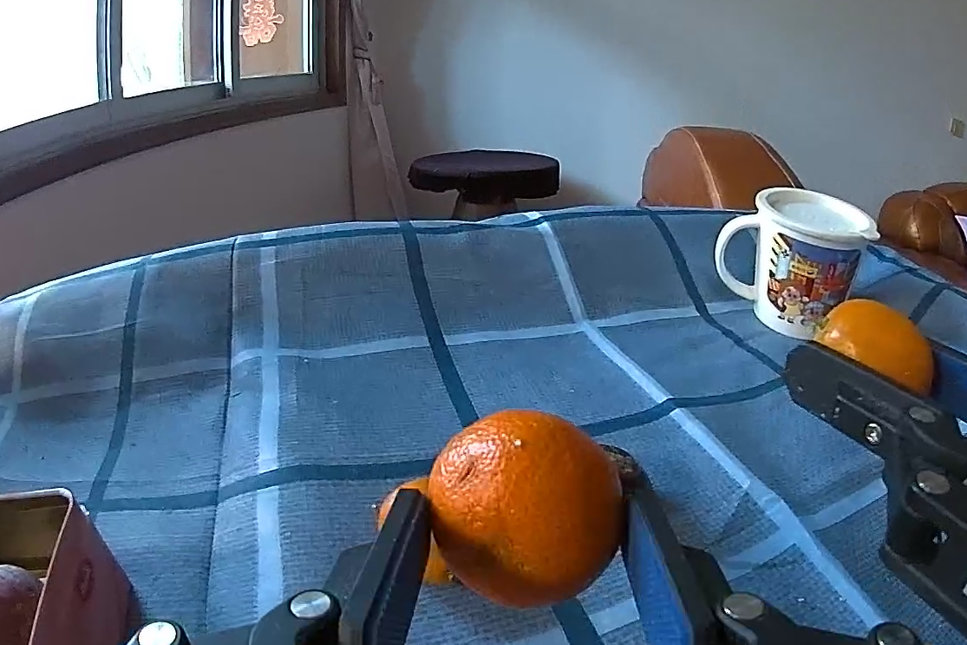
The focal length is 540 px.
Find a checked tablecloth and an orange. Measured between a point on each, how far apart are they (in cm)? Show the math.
Checked tablecloth: at (309, 375), depth ≈ 29.1 cm
Orange: at (527, 507), depth ≈ 10.6 cm
Difference across the image ≈ 12.6 cm
Depth difference = 29.1 - 10.6 = 18.5 cm
Total distance = √(difference across the image² + depth difference²) = √(12.6² + 18.5²) = 22.4 cm
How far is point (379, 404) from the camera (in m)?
0.279
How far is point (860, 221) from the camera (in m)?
0.345
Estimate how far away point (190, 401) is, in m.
0.269
